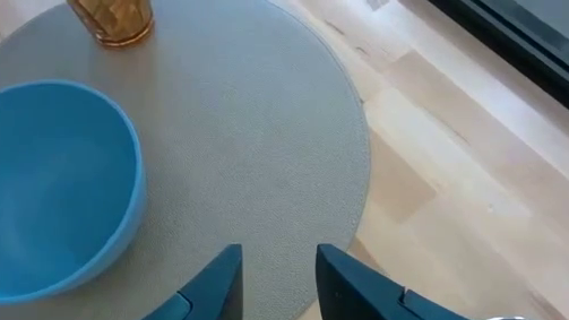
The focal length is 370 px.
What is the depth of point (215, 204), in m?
0.29
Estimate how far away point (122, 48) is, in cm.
35.2
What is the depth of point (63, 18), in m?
0.37
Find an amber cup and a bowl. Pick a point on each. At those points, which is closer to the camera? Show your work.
Amber cup: at (117, 20), depth ≈ 32.2 cm
Bowl: at (26, 191), depth ≈ 28.3 cm
Depths: 28.3 < 32.2
Closer to the camera: bowl
